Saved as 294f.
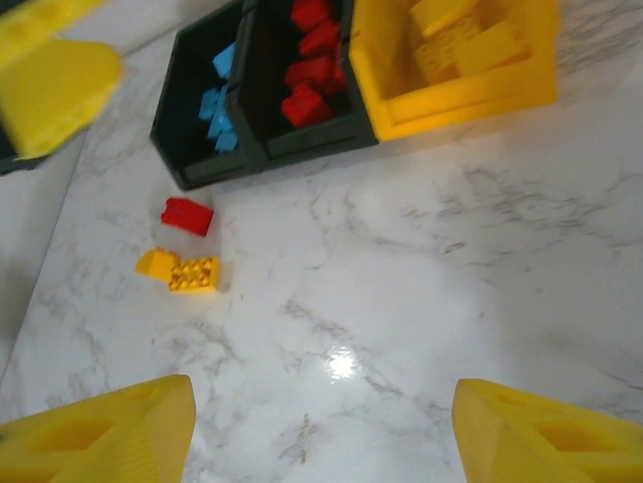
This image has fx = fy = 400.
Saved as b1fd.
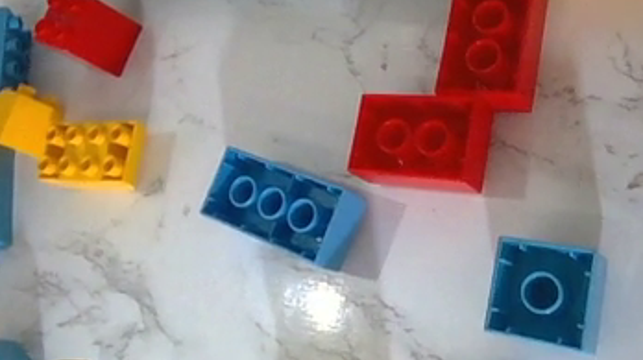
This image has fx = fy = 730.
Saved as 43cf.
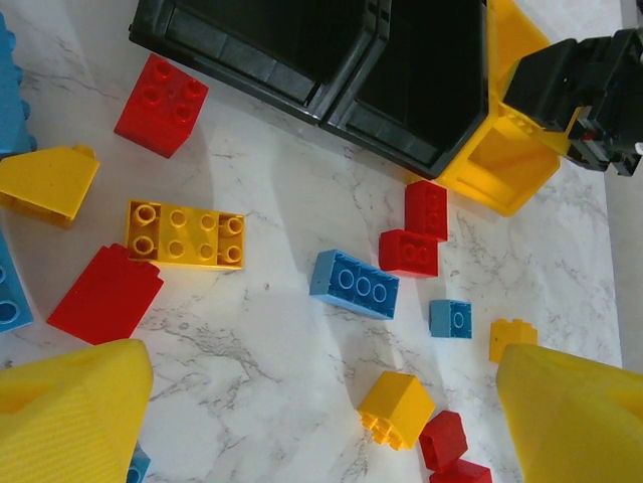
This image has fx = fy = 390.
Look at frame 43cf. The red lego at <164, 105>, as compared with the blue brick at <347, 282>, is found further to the left in the image.
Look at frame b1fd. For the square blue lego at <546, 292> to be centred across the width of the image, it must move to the left.
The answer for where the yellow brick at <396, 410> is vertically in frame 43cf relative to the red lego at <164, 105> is down.
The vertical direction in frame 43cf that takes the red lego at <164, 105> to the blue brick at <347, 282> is down.
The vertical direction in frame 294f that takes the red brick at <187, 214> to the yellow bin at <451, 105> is up.
